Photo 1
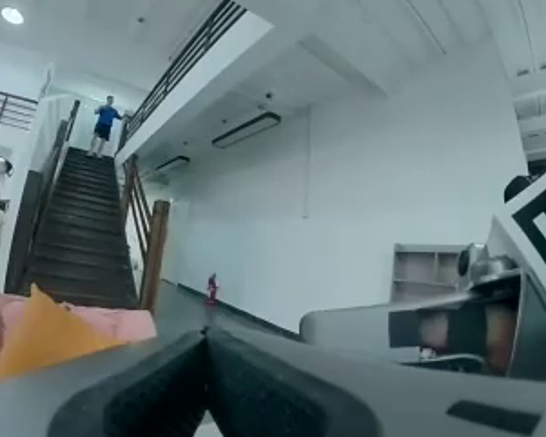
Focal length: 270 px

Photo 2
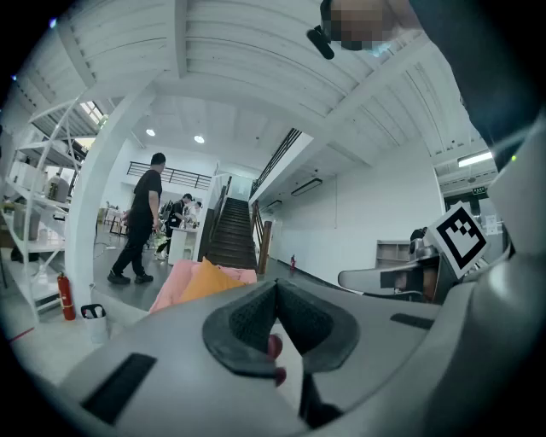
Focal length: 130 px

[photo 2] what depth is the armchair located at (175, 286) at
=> 67cm
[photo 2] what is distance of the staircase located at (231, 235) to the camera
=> 386cm
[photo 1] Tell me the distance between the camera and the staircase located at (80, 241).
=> 298cm
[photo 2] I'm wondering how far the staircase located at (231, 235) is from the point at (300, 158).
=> 294cm
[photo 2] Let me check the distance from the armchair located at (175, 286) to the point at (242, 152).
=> 713cm
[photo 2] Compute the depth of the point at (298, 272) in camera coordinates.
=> 370cm
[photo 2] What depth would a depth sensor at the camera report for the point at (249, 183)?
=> 797cm
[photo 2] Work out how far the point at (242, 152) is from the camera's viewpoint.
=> 645cm
